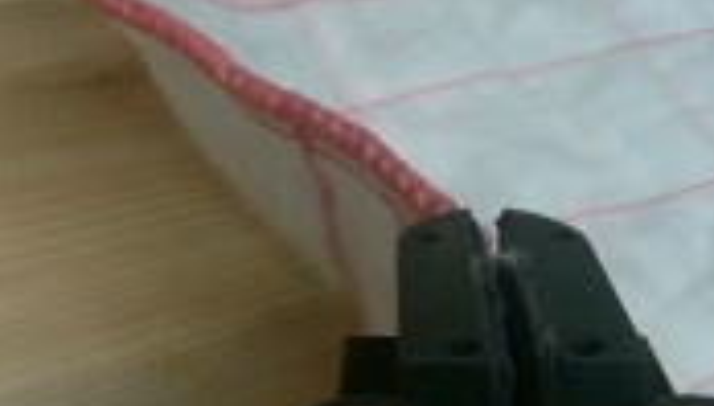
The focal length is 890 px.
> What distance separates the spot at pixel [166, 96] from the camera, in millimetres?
192 millimetres
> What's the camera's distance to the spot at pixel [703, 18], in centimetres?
26.8 centimetres
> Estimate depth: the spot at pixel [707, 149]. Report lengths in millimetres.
231 millimetres
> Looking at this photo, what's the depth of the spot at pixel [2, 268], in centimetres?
16.3 centimetres
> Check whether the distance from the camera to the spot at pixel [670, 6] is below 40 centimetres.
yes
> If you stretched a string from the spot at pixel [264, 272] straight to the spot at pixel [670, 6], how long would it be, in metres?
0.163 metres
